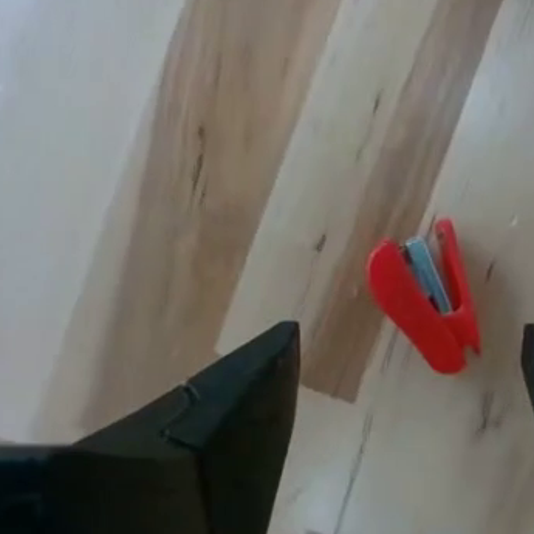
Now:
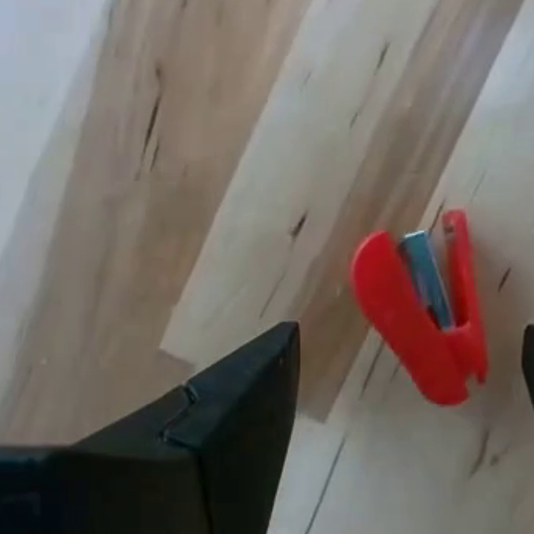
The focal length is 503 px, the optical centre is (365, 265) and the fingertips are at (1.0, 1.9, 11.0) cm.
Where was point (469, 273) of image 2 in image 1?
[460, 267]
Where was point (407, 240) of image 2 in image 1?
[409, 246]
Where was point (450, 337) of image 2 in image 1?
[448, 319]
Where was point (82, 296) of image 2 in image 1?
[150, 312]
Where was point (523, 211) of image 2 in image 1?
[500, 215]
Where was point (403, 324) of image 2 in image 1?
[410, 312]
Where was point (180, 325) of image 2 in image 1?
[230, 329]
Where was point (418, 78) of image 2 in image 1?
[407, 117]
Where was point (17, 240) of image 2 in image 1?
[95, 272]
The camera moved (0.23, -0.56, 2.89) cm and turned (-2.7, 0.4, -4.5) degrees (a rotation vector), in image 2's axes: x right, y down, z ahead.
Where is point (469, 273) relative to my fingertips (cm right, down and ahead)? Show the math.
Match in image 1: (460, 267)
Lens distortion: small
Without the rotation = (460, 267) rotated by (2.7, -0.4, 4.5) degrees = (457, 251)
Shift in y = 251 - 273 = -22 px
Pixels from centre = 251 - 265 = -14 px
Depth = (focal length * move down - pixels from centre * move ahead) / shift = (503 * (-0.56) - (-14) * 2.89) / (-22) = (-281.68 - (-40.46)) / (-22) = -241.22 / (-22) = 11.0 cm
Right of the camera = (x - centre x) * depth / focal length = (469 - 365) * 11.0 / 503 = 2.3 cm
Down from the camera = (y - centre y) * depth / focal length = (273 - 265) * 11.0 / 503 = 0.2 cm
Offset = (right, down, depth) - fingertips = (2.3, 0.2, 11.0) - (1.0, 1.9, 11.0) = (1.3, -1.7, 0.0) cm
Would closing now pinch that exact spot? maybe
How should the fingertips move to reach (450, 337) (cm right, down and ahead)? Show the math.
Match in image 1: (448, 319)
Lens distortion: small
Without the rotation = (448, 319) rotated by (2.7, -0.4, 4.5) degrees = (441, 301)
Shift in y = 301 - 337 = -36 px
Pixels from centre = 301 - 265 = 36 px
Depth = (focal length * move down - pixels from centre * move ahead) / shift = (503 * (-0.56) - 36 * 2.89) / (-36) = (-281.68 - 104.04) / (-36) = -385.72 / (-36) = 10.7 cm
Right of the camera = (x - centre x) * depth / focal length = (450 - 365) * 10.7 / 503 = 1.8 cm
Down from the camera = (y - centre y) * depth / focal length = (337 - 265) * 10.7 / 503 = 1.5 cm
Offset = (right, down, depth) - fingertips = (1.8, 1.5, 10.7) - (1.0, 1.9, 11.0) = (0.8, -0.4, -0.3) cm
Would closing now pinch that exact spot? yes
